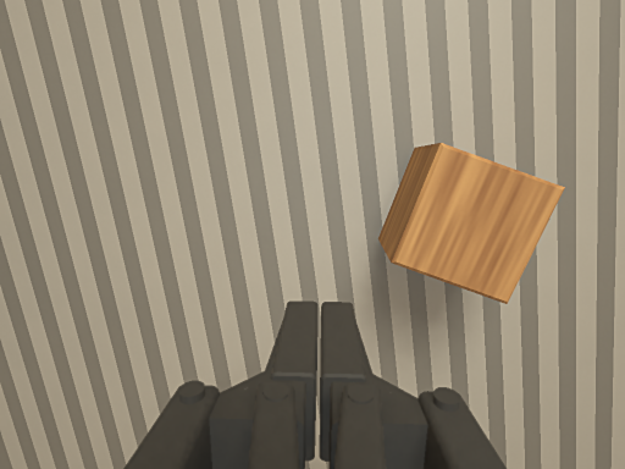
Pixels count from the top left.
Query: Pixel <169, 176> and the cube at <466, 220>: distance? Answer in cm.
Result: Approximately 13.5 centimetres.
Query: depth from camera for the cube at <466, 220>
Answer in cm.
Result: Approximately 12.9 centimetres.
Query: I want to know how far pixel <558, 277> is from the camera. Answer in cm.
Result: Approximately 17.6 centimetres.
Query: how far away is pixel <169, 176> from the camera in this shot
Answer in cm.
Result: Approximately 17.8 centimetres.
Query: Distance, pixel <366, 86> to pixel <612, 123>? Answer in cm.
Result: Approximately 10.9 centimetres.
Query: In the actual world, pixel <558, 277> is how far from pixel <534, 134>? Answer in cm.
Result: Approximately 6.9 centimetres.
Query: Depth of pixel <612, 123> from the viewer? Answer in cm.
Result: Approximately 16.1 centimetres.
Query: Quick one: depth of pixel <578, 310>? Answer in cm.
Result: Approximately 17.8 centimetres.
